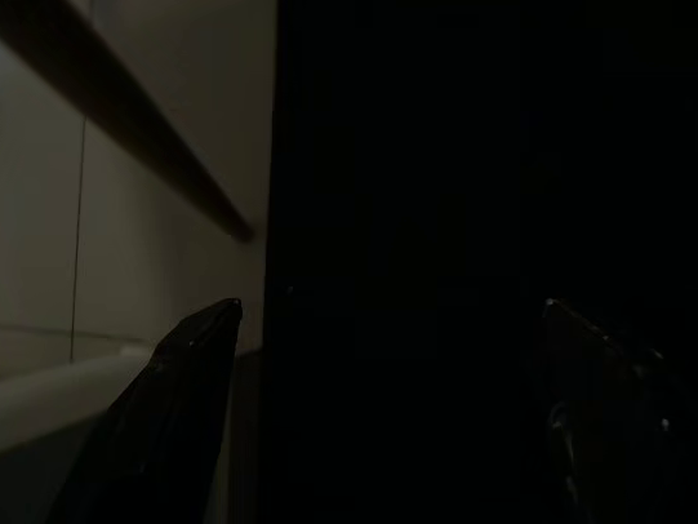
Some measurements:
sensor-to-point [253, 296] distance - 72 cm
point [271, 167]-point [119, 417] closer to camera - point [119, 417]
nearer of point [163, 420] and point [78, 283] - point [163, 420]
